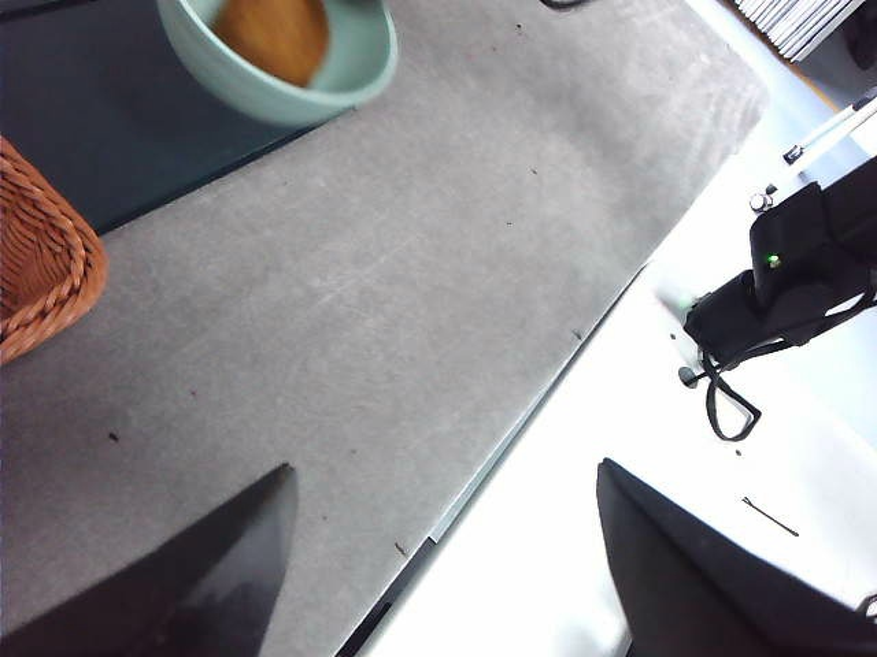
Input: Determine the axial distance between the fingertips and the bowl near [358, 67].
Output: ~33.3 centimetres
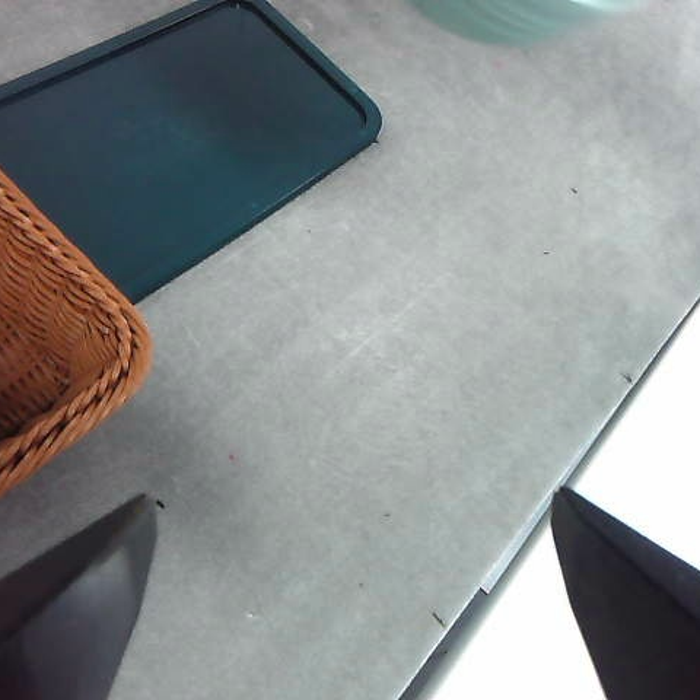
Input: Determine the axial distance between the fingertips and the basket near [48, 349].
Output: ~21.6 centimetres
